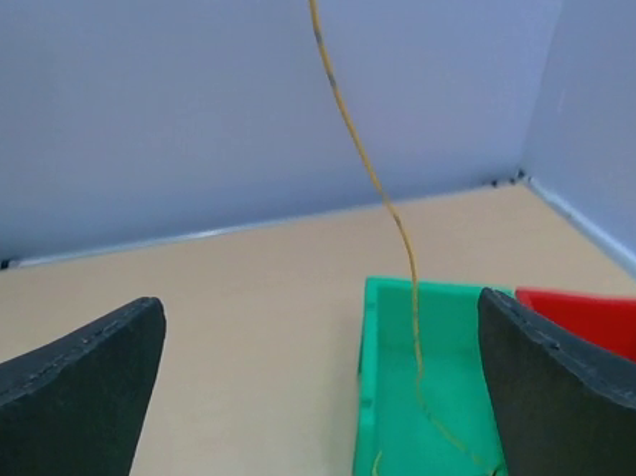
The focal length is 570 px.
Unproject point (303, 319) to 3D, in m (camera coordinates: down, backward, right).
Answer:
(0.075, -0.527, -0.013)

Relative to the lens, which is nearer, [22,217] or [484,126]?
[22,217]

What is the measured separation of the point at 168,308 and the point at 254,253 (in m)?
0.114

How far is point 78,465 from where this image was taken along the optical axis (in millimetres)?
101

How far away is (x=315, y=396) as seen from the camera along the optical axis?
456 mm

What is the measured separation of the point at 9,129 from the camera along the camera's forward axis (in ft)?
1.812

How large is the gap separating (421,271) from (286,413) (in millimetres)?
223

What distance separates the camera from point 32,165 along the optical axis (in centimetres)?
57.8

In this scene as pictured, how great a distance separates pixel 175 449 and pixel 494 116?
0.554 meters

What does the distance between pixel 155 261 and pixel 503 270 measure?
362 mm

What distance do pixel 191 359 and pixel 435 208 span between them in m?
0.349

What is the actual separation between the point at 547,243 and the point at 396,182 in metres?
0.204

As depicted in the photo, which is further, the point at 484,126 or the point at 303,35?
the point at 484,126

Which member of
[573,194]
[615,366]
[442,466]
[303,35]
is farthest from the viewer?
[573,194]

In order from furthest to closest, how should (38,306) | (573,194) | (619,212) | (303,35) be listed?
(573,194), (619,212), (303,35), (38,306)

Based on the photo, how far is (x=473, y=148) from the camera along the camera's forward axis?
0.749m

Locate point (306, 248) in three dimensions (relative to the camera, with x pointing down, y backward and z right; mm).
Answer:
(11, -614, -12)

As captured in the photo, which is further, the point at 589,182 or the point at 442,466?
the point at 589,182

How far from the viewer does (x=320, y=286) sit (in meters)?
0.566

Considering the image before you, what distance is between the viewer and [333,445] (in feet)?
1.379

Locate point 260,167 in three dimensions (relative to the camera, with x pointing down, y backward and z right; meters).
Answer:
(-0.083, -0.661, -0.066)

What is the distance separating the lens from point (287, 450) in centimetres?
41.7

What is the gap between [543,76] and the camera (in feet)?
2.352
